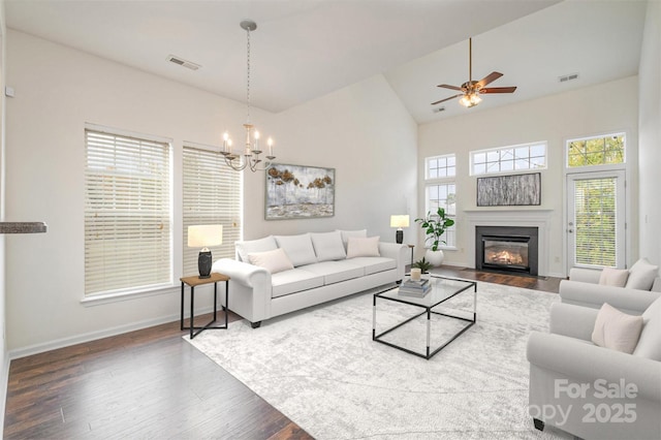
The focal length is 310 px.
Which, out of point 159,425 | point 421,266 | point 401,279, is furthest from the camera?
point 401,279

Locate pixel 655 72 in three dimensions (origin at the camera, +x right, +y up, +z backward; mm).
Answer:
(3445, 1561, -3250)

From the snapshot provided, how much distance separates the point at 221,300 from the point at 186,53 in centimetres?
289

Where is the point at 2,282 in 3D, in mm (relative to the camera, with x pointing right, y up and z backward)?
(-2679, -511, -2504)

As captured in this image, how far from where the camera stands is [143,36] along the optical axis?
9.25 feet

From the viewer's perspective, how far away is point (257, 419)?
193 cm

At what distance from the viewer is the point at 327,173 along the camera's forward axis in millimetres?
5625

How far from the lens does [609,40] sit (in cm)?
477

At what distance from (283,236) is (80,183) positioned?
2586mm

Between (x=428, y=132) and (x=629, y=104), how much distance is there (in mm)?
3691

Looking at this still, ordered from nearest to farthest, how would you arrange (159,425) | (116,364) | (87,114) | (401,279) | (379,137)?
(159,425) < (116,364) < (87,114) < (401,279) < (379,137)

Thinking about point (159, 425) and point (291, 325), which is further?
point (291, 325)

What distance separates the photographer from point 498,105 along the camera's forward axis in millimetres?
6699

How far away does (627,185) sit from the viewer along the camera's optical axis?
209 inches

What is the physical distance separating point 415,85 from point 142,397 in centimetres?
706

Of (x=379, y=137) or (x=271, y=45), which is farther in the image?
(x=379, y=137)

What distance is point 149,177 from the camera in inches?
141

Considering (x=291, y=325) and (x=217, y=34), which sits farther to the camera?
(x=291, y=325)

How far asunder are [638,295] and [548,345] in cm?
154

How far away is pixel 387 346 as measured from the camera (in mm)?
2924

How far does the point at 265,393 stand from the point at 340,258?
3.05 m

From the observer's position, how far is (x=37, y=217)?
9.37 feet

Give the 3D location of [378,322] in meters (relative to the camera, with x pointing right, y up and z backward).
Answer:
(0.55, -1.19, -3.54)
